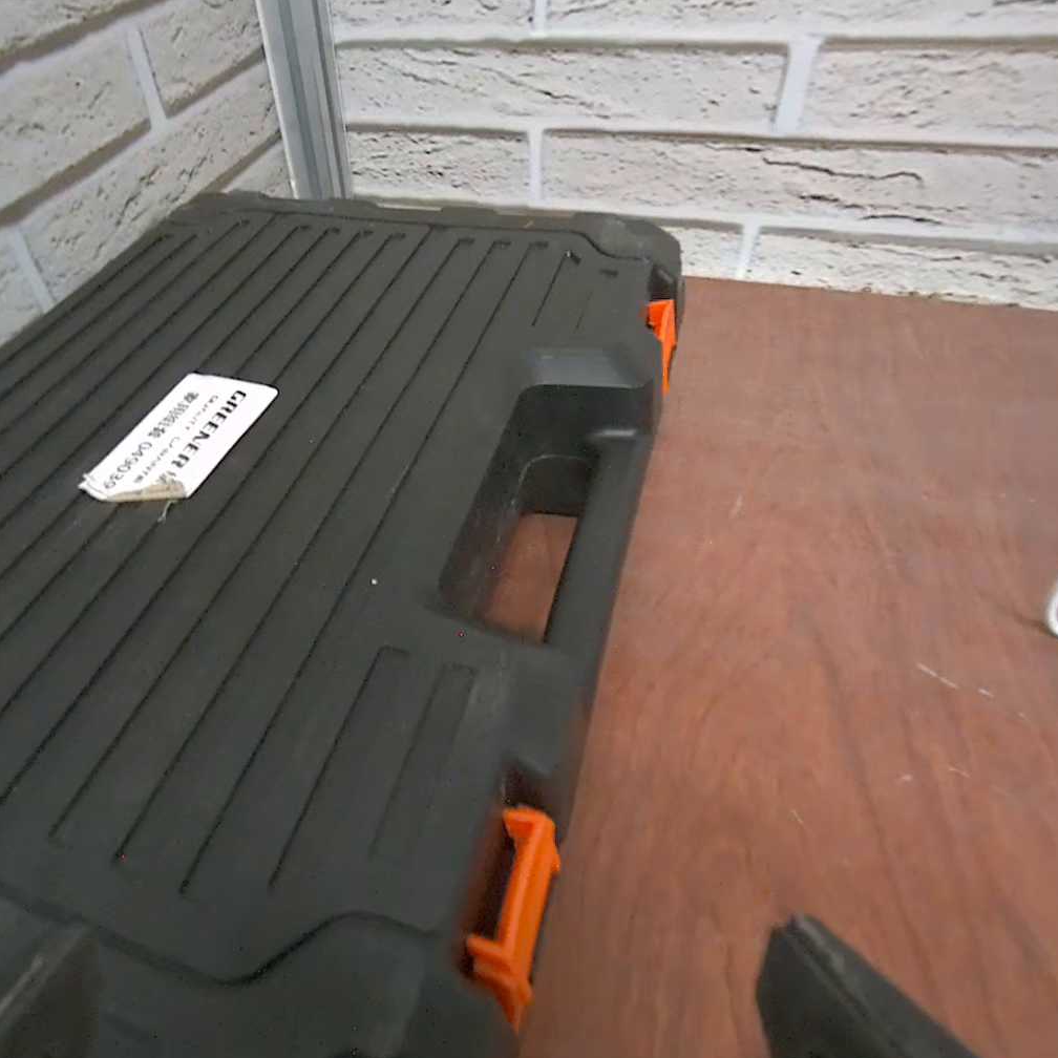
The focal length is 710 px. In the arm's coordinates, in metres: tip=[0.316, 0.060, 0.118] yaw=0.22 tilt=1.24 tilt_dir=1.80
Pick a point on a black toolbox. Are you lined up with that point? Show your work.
Black toolbox: pixel (153, 596)
Going straight down, the gripper lands at: (457, 1011)
Gap right in the image ≈ -0.082 m
Gap up in the image ≈ 0.094 m
Image right, in the arm's axes = (cos(yaw), sin(yaw)) = (cos(0.22), sin(0.22)) = (0.976, 0.218)
Image up, in the arm's axes = (-sin(yaw), cos(yaw)) = (-0.218, 0.976)
Move = gap right * image right + gap up * image up = -0.082 * (0.976, 0.218) + 0.094 * (-0.218, 0.976) = (-0.101, 0.074) m
New position = tip + move = (0.316, 0.060) + (-0.101, 0.074) = (0.215, 0.134) m
Length of the move = sqrt((-0.101)^2 + 0.074^2) = 0.125 m
Lined up (within 0.02 m)? 0.125 >= 0.02, so no
